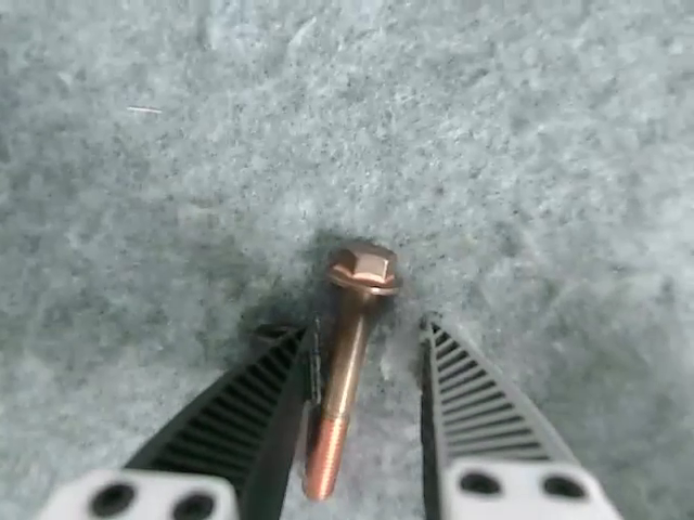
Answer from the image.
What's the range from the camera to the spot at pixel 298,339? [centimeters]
13cm
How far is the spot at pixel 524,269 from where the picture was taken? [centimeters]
13cm
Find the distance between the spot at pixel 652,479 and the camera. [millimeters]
140mm
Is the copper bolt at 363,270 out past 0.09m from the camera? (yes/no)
yes
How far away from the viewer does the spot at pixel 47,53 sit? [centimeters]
13cm
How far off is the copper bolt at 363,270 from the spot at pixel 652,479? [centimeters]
10cm
